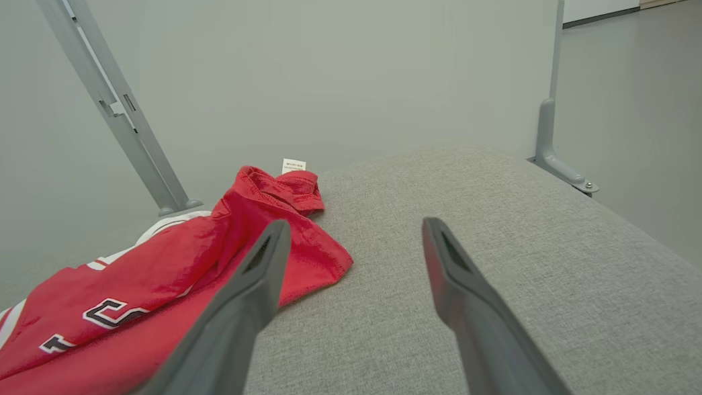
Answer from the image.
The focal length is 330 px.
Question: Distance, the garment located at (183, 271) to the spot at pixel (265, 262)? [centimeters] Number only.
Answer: 22

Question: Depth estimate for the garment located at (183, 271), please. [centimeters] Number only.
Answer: 27

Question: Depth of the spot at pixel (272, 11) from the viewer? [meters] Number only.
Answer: 0.66

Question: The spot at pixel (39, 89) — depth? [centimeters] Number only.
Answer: 63

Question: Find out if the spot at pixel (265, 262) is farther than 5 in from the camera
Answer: No

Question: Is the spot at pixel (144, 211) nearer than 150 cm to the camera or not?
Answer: Yes

